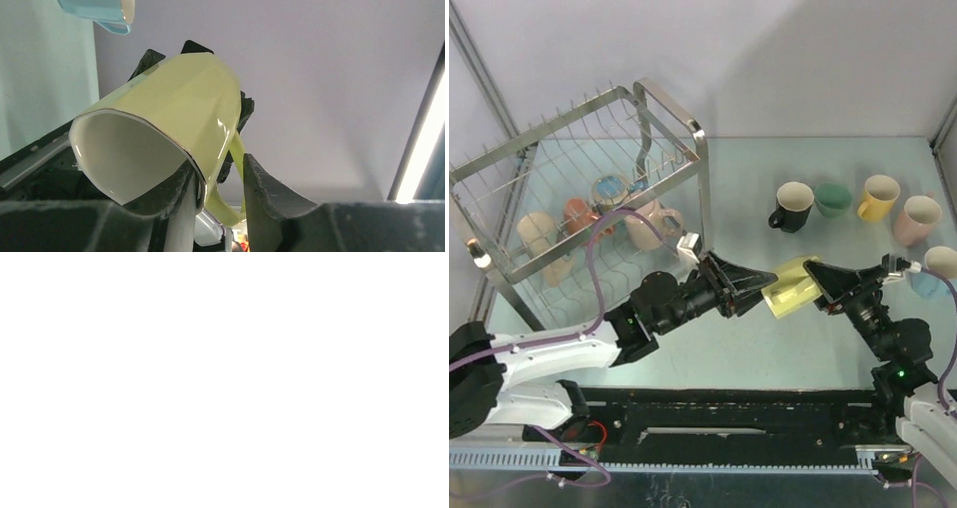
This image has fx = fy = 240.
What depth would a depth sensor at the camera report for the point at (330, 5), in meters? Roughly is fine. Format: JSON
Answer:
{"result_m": 0.62}
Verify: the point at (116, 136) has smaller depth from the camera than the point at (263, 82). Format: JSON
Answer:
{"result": true}
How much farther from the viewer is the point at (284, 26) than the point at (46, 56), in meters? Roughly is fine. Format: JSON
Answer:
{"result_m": 0.23}
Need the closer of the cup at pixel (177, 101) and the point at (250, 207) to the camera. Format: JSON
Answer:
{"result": "point at (250, 207)"}
